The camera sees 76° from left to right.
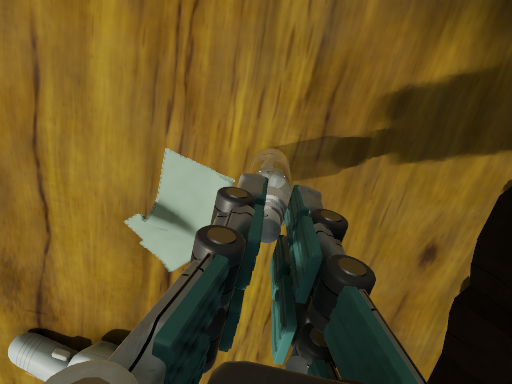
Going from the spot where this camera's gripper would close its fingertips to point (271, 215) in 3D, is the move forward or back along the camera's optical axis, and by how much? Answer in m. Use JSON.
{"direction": "forward", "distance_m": 0.036}

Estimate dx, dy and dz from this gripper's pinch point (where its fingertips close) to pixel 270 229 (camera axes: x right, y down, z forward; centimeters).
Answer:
(0.2, -0.2, 3.2)

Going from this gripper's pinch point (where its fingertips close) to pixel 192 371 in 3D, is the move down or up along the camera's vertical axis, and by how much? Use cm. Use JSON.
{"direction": "down", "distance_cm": 2.5}

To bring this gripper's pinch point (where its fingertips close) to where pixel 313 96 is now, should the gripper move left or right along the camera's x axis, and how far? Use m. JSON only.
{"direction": "right", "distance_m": 0.042}

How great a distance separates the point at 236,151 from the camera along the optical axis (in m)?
0.294

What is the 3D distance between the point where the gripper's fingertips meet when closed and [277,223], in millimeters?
33

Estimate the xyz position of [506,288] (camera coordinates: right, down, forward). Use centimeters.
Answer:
(20.3, 7.8, 26.8)

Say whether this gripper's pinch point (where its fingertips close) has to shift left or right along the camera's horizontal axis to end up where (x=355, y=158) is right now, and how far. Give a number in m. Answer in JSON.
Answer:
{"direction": "right", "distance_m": 0.082}

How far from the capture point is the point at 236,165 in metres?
0.298

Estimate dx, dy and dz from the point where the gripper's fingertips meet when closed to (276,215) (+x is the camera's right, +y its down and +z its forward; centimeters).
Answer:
(0.6, -0.9, 4.0)

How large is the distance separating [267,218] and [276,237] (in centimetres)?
1.2

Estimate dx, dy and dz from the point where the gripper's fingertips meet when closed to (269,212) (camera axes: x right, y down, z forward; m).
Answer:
(0.002, -0.011, 0.039)

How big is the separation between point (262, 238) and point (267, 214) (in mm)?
14

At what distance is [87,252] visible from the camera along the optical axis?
1.119 feet

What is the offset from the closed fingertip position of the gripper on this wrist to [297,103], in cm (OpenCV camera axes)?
(2.9, -9.7, 12.8)

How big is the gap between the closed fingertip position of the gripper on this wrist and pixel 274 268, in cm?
1.6

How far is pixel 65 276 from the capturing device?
0.354 metres

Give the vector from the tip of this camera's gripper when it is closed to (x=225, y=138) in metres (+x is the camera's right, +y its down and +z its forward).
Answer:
(-0.033, -0.070, 0.142)

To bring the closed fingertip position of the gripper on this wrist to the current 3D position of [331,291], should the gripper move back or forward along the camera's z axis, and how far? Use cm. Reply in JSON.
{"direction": "back", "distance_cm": 5.4}
